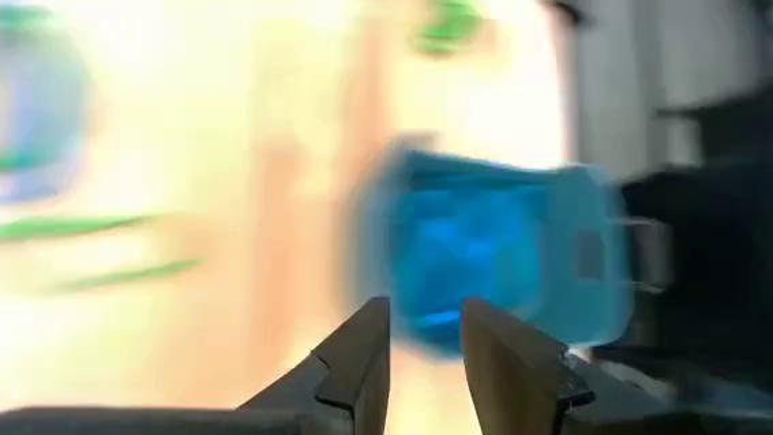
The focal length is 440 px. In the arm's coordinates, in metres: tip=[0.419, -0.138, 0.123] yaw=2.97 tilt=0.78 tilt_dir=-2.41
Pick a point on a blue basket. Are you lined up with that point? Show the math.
Blue basket: at (491, 263)
Going straight down, the gripper lands at: (274, 337)
Error right in the image ≈ 0.119 m
Error up in the image ≈ 0.044 m
Image right, in the arm's axes = (cos(yaw), sin(yaw)) = (cos(2.97), sin(2.97)) = (-0.985, 0.171)
Image up, in the arm's axes = (-sin(yaw), cos(yaw)) = (-0.171, -0.985)
Move = error right × image right + error up × image up = 0.119 × (-0.985, 0.171) + 0.044 × (-0.171, -0.985) = (-0.125, -0.023) m
Target = tip + move = (0.419, -0.138) + (-0.125, -0.023) = (0.294, -0.161) m
Length of the move = √((-0.125)² + (-0.023)²) = 0.127 m
Lined up (within 0.02 m)? 0.127 ≥ 0.02, so no
